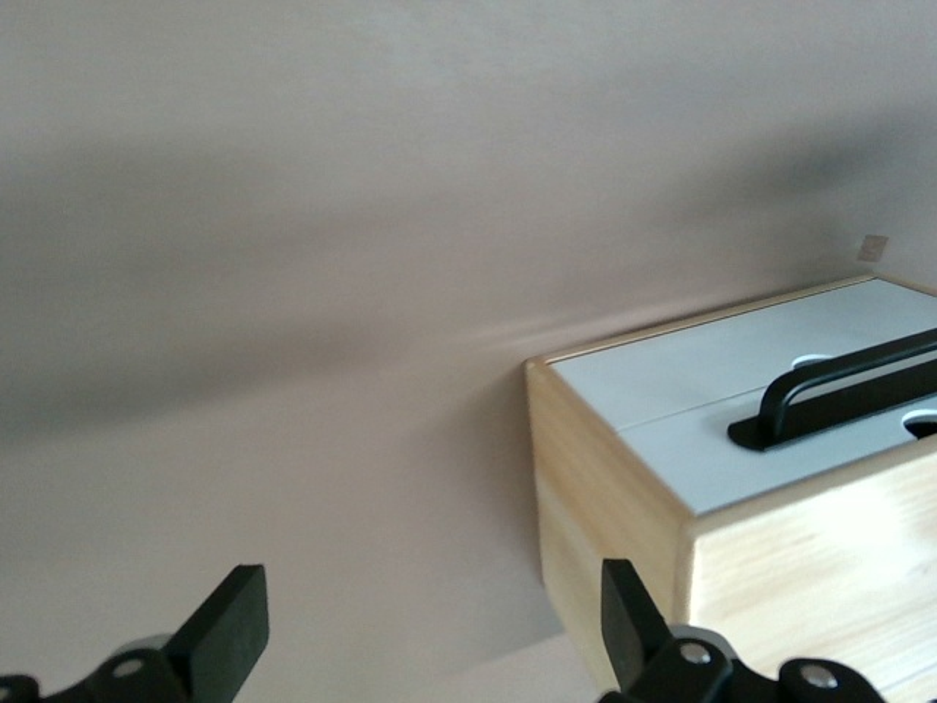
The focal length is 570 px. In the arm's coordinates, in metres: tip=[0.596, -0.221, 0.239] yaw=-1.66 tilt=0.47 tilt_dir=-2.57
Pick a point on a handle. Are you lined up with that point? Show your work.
Handle: at (782, 421)
Where the gripper would land: (347, 305)
Gap right in the picture ~ 0.209 m
Gap up in the picture ~ -0.040 m
Picture right, in the arm's axes = (cos(yaw), sin(yaw)) = (cos(-1.66), sin(-1.66)) = (-0.089, -0.996)
Picture up, in the arm's axes = (-sin(yaw), cos(yaw)) = (0.996, -0.089)
Move = gap right * picture right + gap up * picture up = 0.209 * (-0.089, -0.996) + (-0.040) * (0.996, -0.089) = (-0.058, -0.205) m
Target = tip + move = (0.596, -0.221) + (-0.058, -0.205) = (0.538, -0.426) m
Length of the move = sqrt((-0.058)**2 + (-0.205)**2) = 0.213 m
Lined up (within 0.02 m)? 0.213 >= 0.02, so no
